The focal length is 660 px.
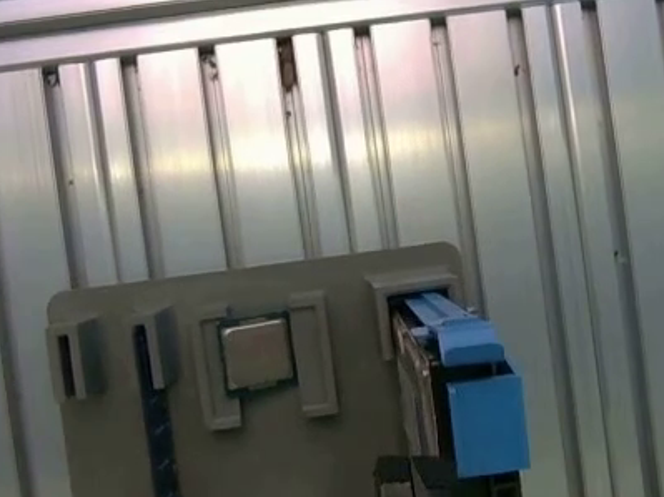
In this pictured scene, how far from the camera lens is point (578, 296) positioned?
33.8 centimetres

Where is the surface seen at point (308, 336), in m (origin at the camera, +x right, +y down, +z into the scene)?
(-0.011, 0.043, 0.324)

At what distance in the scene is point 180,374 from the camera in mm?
333

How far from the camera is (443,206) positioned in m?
0.34

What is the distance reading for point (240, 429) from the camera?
33.3 cm

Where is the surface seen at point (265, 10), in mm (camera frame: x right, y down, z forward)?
(-34, -122, 337)

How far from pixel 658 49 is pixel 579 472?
0.744 ft

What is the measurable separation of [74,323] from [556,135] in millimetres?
256

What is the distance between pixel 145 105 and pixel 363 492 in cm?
22.4

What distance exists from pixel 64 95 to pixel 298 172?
0.411 feet

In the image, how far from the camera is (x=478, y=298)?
0.34m

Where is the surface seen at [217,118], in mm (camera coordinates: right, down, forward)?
(-59, -67, 344)

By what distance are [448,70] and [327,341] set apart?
0.501 ft

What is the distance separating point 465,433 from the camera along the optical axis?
7.04 inches

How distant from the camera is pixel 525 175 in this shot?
0.34 metres

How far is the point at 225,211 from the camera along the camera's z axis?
1.129 ft

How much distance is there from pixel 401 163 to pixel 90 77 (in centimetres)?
16.5

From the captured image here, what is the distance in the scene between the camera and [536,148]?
339mm
